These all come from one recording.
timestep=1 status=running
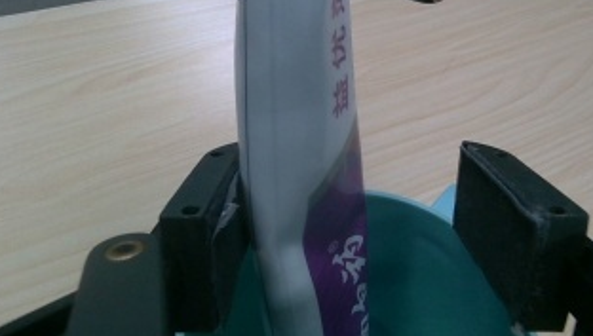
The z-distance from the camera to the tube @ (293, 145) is 75 millimetres.
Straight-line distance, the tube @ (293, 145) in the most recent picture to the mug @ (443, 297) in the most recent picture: 81 millimetres.
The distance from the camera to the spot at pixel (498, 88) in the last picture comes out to 311 millimetres.
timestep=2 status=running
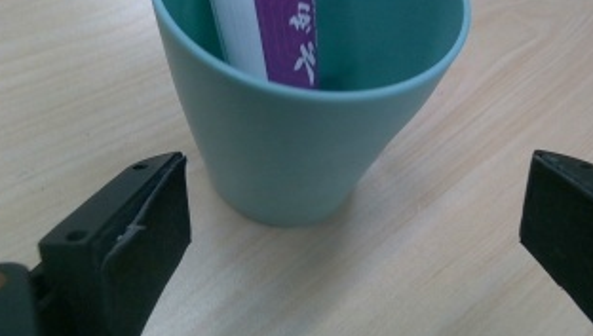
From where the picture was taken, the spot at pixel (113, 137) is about 192 millimetres away.
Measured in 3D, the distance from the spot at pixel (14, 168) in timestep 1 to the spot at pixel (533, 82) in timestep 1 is 365 millimetres.
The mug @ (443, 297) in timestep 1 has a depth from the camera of 126 millimetres.
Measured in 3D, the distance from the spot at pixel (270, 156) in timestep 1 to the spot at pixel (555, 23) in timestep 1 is 416 millimetres.
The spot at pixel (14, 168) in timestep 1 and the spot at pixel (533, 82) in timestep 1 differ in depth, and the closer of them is the spot at pixel (14, 168) in timestep 1.
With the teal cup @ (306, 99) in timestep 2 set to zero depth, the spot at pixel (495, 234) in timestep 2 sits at 105 millimetres.
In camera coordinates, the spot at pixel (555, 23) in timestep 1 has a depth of 376 millimetres.
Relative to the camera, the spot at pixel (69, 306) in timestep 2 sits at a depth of 66 millimetres.
